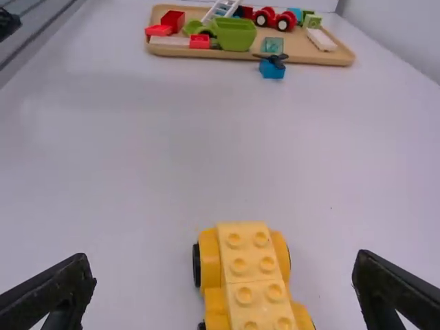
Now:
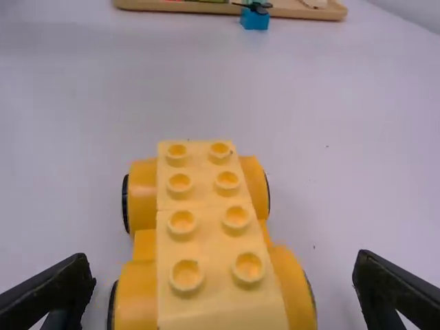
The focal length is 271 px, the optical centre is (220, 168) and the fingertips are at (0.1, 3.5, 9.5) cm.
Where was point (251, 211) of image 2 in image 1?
[282, 286]
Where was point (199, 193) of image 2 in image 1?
[251, 272]
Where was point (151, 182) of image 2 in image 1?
[215, 253]
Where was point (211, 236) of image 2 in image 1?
[261, 304]
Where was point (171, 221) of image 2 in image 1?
[238, 294]
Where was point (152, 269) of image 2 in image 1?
[225, 321]
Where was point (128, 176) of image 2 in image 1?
[198, 246]
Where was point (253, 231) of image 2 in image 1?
[285, 301]
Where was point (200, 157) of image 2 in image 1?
[249, 243]
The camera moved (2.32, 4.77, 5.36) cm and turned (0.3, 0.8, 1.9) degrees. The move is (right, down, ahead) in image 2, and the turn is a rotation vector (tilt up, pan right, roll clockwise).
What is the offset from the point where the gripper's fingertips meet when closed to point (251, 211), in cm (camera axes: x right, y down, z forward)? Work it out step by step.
Same point in image 1: (282, 286)
Lens distortion: small
Without the rotation = (282, 286) rotated by (-0.3, -0.8, -1.9) degrees = (282, 285)
Parallax in y = 285 - 211 = 74 px
Pixels from centre = 285 - 168 = 117 px
Depth = (focal length * move down - pixels from centre * move ahead) / parallax = (271 * 4.77 - 117 * 5.36) / 74 = (1292.67 - 627.12) / 74 = 665.55 / 74 = 9.0 cm
Right of the camera = (x - centre x) * depth / focal length = (251 - 220) * 9.0 / 271 = 1.0 cm
Down from the camera = (y - centre y) * depth / focal length = (211 - 168) * 9.0 / 271 = 1.4 cm
From the fingertips = (right, down, depth) - fingertips = (1.0, 1.4, 9.0) - (0.1, 3.5, 9.5) = (0.9, -2.1, -0.5) cm
If I closed now, would that point be between the fingertips? no
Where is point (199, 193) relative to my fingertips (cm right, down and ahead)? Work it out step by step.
Same point in image 1: (251, 272)
Lens distortion: small
Without the rotation = (251, 272) rotated by (-0.3, -0.8, -1.9) degrees = (251, 272)
Parallax in y = 272 - 193 = 79 px
Pixels from centre = 272 - 168 = 104 px
Depth = (focal length * move down - pixels from centre * move ahead) / parallax = (271 * 4.77 - 104 * 5.36) / 79 = (1292.67 - 557.44) / 79 = 735.23 / 79 = 9.3 cm
Right of the camera = (x - centre x) * depth / focal length = (199 - 220) * 9.3 / 271 = -0.7 cm
Down from the camera = (y - centre y) * depth / focal length = (193 - 168) * 9.3 / 271 = 0.9 cm
From the fingertips = (right, down, depth) - fingertips = (-0.7, 0.9, 9.3) - (0.1, 3.5, 9.5) = (-0.8, -2.6, -0.2) cm
If I closed now, would that point be between the fingertips? no
